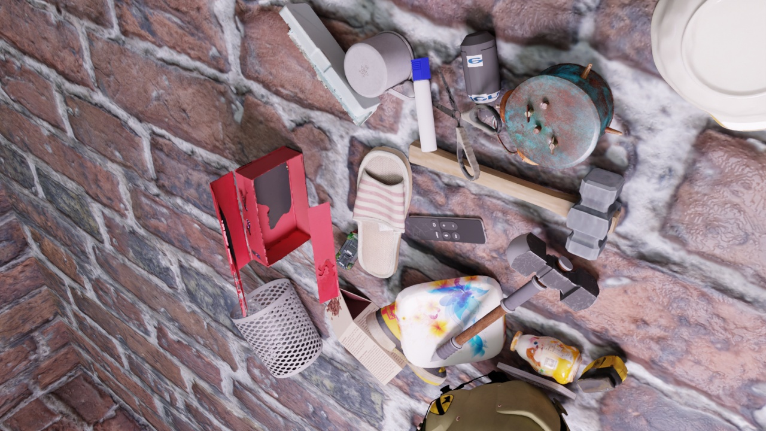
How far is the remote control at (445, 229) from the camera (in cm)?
92.8
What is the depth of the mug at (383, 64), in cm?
80.7
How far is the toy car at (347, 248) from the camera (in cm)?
108.0
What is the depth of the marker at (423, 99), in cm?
80.3
